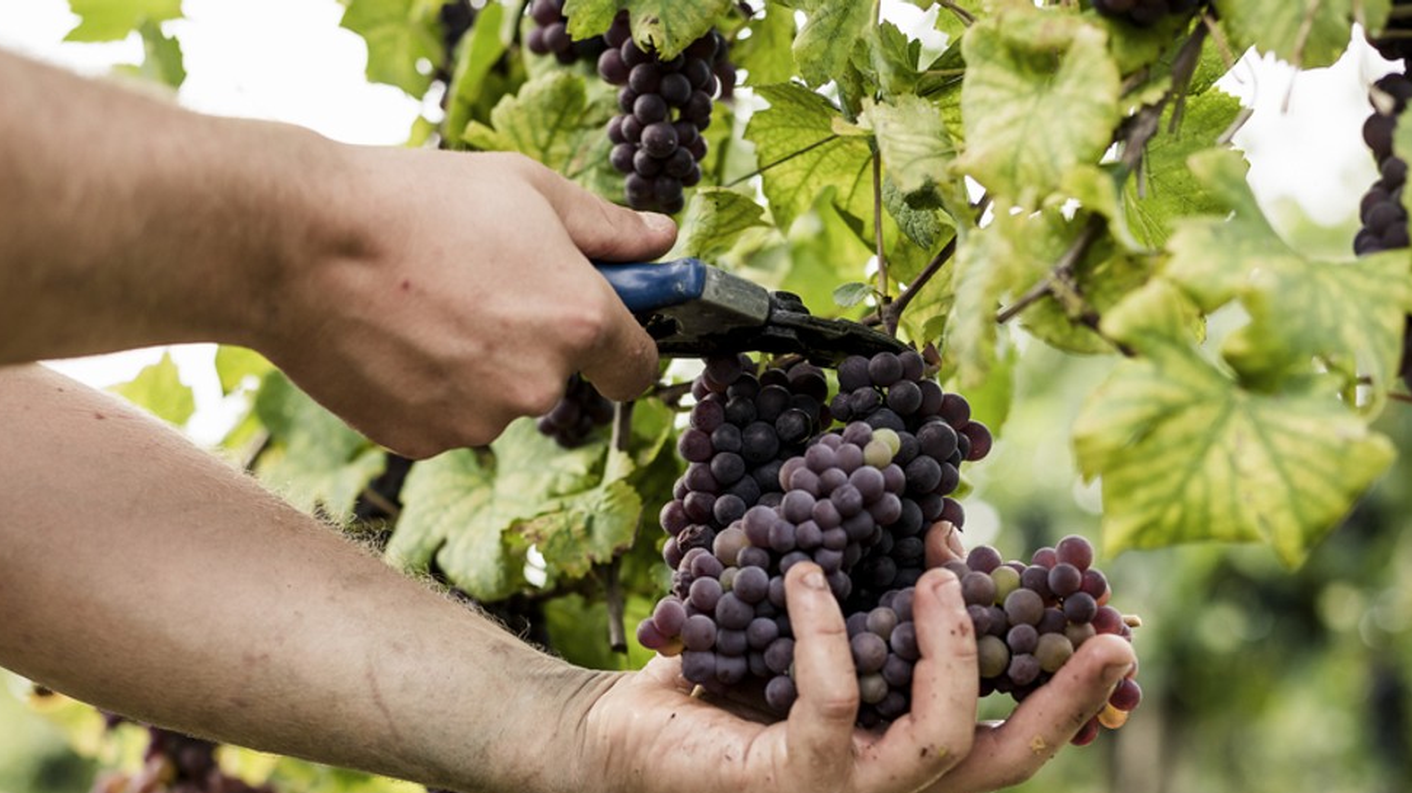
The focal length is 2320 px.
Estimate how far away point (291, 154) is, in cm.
67.5
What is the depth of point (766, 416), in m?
0.772
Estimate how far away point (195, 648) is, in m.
0.848
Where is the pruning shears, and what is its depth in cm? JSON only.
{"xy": [732, 315], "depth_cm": 76.7}
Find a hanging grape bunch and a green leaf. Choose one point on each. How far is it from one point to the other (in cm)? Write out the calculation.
Hanging grape bunch: pixel (846, 536), depth ~ 72.1 cm
Green leaf: pixel (1220, 456), depth ~ 62.0 cm
Offset across the image ~ 9.6 cm
Depth offset = 72.1 - 62.0 = 10.1 cm
Distance = sqrt(offset across the image**2 + depth offset**2) = sqrt(9.6**2 + 10.1**2) = 13.9 cm
